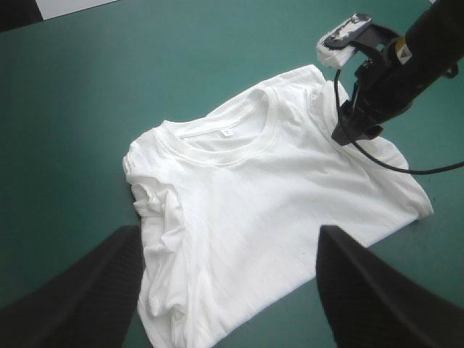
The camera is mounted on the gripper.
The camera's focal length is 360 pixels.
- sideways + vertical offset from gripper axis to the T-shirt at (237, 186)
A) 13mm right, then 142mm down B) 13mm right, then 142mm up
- A
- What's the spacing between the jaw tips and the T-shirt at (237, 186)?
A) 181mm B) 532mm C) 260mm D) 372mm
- D
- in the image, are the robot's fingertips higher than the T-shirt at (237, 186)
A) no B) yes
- A
